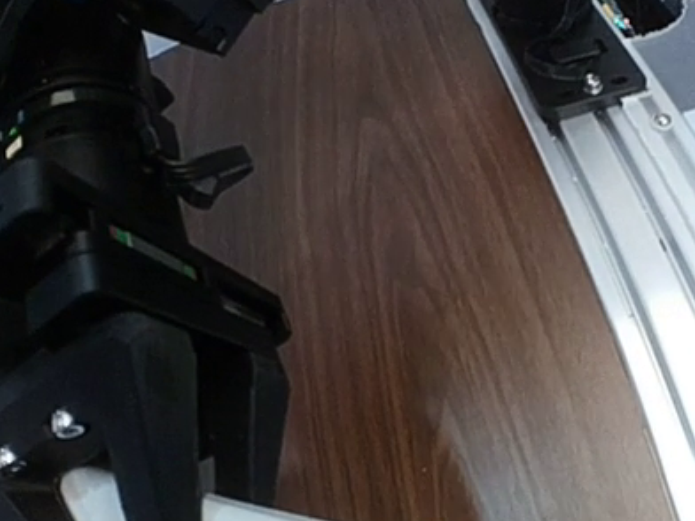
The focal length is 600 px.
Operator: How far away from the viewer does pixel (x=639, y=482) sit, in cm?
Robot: Estimated at 21.6 cm.
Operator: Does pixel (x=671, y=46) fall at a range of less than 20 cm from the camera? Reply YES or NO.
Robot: NO
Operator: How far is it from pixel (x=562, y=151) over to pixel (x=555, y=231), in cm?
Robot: Around 5.6 cm.
